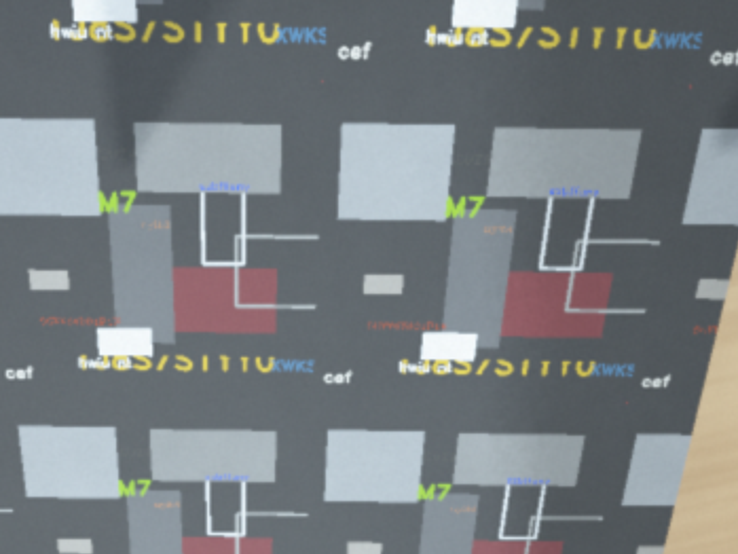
Prompt: Need depth of the book near x=280, y=316 from the camera. Tell me briefly.
Response: 15.9cm, roughly.

Prompt: What is the depth value of the spot at pixel x=567, y=1? Tell me briefly.
Response: 14.2cm.

Prompt: Distance between the spot at pixel x=47, y=297 and the book near x=280, y=316 please
Tell me briefly.
Response: 4.4cm

